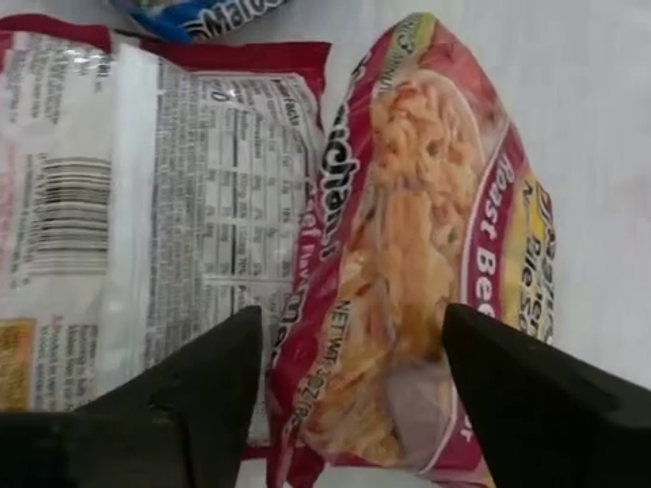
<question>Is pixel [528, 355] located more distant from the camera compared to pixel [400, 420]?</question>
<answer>no</answer>
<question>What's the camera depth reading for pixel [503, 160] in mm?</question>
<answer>134</answer>
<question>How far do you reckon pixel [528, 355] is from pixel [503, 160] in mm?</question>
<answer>76</answer>
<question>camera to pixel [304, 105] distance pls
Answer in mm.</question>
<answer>144</answer>
